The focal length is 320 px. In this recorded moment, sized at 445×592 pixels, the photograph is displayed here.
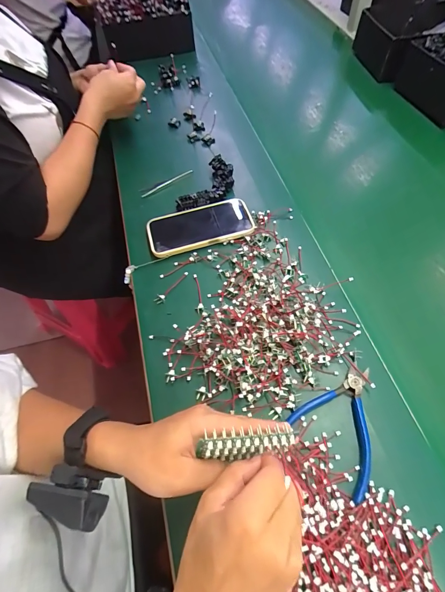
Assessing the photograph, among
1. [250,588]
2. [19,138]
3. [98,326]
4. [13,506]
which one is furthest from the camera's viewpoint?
[98,326]

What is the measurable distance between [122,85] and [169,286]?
0.394 m

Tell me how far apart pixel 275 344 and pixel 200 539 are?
0.762 ft

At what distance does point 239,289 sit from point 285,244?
113 mm

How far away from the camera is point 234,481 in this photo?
0.791 ft

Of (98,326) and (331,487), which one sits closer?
(331,487)

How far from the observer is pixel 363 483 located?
331 mm

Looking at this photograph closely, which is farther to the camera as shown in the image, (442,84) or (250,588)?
(442,84)

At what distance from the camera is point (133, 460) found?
0.855ft

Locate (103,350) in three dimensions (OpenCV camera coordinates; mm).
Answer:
(-420, 191, 1121)

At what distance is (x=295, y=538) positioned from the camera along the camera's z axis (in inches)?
8.16

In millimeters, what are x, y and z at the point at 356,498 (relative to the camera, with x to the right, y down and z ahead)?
(136, 207, 325)

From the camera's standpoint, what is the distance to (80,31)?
1.163m

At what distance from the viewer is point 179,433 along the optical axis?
10.36 inches

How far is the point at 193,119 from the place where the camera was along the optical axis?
2.296 feet

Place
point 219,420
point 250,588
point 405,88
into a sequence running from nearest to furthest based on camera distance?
point 250,588, point 219,420, point 405,88

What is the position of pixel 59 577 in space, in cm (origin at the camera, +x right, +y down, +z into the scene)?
(-16.3, 28.2, 31.8)

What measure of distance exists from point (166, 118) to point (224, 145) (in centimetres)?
16.6

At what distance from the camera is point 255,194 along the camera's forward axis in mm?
629

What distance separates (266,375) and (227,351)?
0.189ft

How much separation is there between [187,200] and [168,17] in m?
0.643

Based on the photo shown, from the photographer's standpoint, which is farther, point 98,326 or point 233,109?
point 98,326

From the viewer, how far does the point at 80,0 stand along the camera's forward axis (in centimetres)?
101.6
